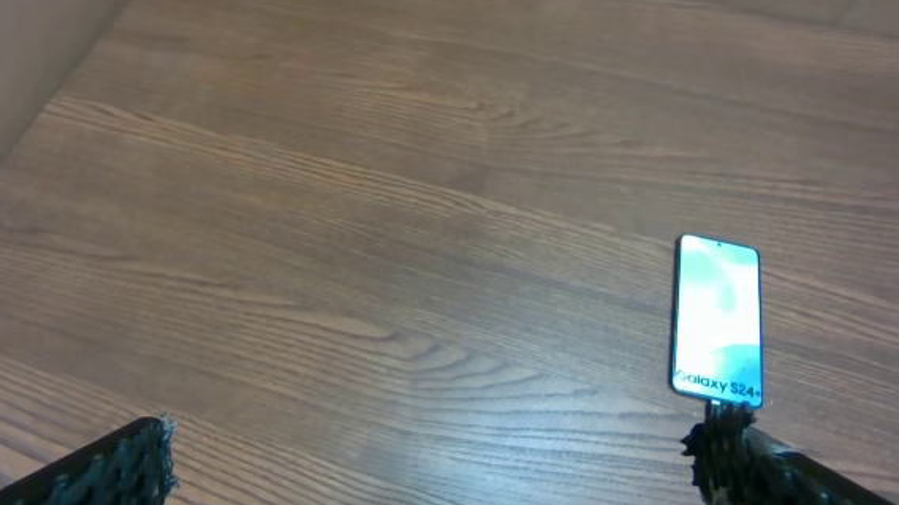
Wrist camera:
**For a 150 mm opening, is the phone narrow enough?**
Yep

**How far away from the viewer does the phone sit, in mm? Tell me briefly.**
It's about 480 mm away.

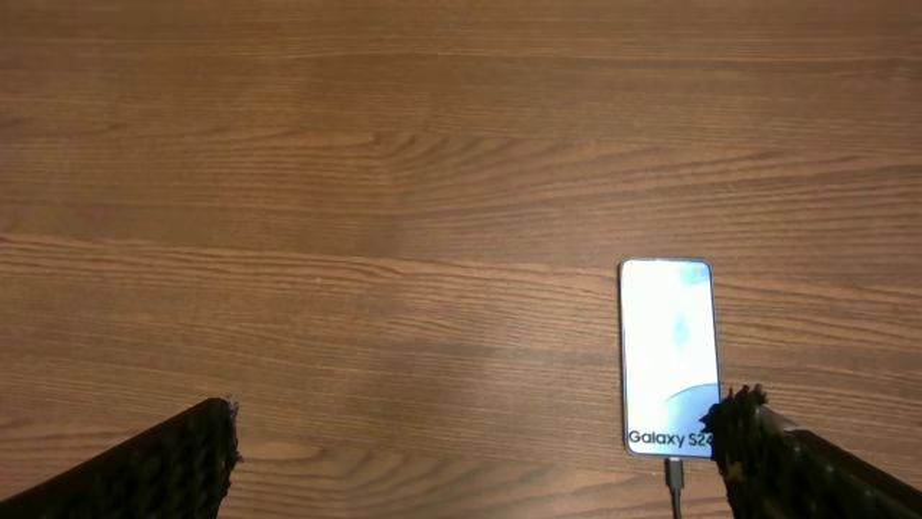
**How far away from the viewer does the phone sit, in mm? Tell me briefly.**
It's about 379 mm away.

